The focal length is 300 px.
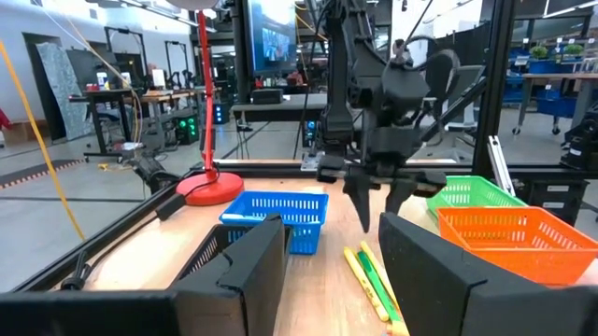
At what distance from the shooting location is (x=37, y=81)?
4.36 meters

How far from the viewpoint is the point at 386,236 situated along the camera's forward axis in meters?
0.10

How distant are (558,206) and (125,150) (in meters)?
4.11

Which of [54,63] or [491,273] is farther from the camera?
[54,63]

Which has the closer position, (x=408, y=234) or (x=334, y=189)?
(x=408, y=234)

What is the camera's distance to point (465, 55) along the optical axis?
340.7 centimetres

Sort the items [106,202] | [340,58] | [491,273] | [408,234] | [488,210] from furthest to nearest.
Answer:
[106,202]
[340,58]
[488,210]
[408,234]
[491,273]

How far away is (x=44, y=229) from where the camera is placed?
227.0 cm

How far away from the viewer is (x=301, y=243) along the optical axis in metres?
0.43

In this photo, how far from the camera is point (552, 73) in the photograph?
3.75m

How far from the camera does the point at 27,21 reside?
13.845 ft

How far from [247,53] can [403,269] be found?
112.5 centimetres

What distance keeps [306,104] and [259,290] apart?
1.07m

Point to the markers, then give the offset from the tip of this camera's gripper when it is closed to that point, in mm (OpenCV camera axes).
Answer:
(373, 279), offset (79, 115, 263)

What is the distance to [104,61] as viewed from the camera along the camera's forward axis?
3639 mm

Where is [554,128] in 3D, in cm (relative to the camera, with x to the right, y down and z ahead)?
(365.5, -61.8, 432.0)

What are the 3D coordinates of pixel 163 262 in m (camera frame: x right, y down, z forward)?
(-0.198, 0.132, 0.433)

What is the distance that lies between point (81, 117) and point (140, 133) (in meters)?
1.16
